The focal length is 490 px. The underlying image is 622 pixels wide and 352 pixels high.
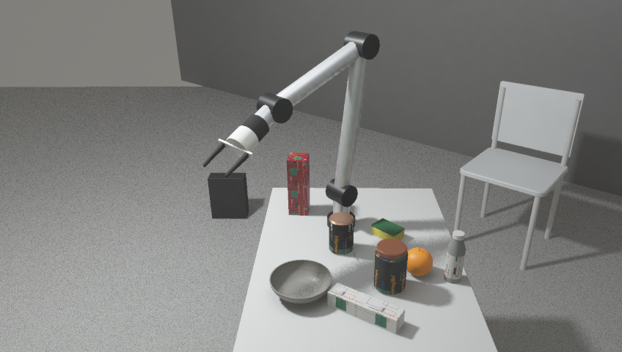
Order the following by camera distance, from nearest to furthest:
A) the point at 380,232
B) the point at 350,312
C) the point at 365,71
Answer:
the point at 350,312
the point at 365,71
the point at 380,232

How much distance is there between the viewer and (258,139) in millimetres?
1278

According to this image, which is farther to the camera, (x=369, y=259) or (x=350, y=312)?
(x=369, y=259)

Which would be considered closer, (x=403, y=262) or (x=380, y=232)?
(x=403, y=262)

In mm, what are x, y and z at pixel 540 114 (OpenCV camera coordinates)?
(1218, -328, 2575)

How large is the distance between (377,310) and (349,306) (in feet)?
0.24

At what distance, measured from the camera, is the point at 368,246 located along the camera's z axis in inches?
58.50

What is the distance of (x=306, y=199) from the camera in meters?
1.63

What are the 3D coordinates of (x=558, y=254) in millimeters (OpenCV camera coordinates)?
(1348, 425, 2646)

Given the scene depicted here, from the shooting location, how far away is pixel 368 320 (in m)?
1.19

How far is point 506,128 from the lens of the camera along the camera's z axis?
2.72 metres

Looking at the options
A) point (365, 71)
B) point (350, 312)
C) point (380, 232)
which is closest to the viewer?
point (350, 312)

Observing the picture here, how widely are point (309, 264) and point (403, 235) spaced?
34.6 centimetres

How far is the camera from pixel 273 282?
129.1 centimetres

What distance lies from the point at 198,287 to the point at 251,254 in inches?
14.45

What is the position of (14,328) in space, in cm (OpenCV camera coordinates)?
(-133.5, 68.8, 218.6)

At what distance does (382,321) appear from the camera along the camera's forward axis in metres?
1.16

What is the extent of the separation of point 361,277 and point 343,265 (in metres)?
0.07

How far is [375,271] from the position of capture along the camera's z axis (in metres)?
1.28

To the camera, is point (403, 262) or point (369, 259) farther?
point (369, 259)

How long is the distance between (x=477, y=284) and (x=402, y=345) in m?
1.45

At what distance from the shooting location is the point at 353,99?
1.42m

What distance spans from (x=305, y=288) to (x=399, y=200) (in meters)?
0.59
